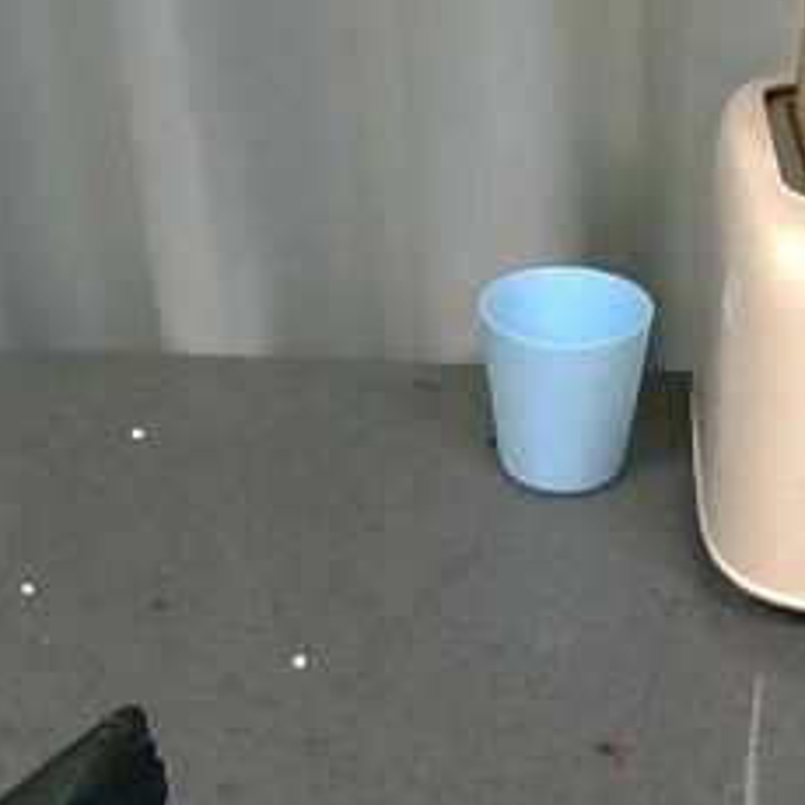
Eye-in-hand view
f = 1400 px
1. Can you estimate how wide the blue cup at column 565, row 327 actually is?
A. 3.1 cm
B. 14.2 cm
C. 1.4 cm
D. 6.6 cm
D
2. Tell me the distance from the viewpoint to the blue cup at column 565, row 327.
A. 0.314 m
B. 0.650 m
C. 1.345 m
B
